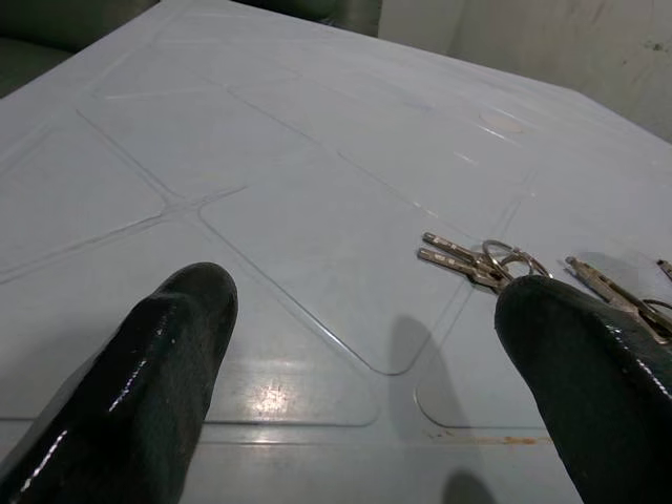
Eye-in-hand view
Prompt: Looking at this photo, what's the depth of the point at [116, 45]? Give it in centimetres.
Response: 34.2 centimetres.

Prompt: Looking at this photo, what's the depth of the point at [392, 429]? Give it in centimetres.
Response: 11.7 centimetres.

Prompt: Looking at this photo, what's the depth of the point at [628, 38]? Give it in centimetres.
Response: 90.6 centimetres.

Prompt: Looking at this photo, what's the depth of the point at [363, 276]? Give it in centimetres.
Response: 17.1 centimetres.

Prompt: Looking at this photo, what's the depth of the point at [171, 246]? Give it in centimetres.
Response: 15.6 centimetres.

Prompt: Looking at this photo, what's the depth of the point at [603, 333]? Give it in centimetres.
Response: 6.9 centimetres.

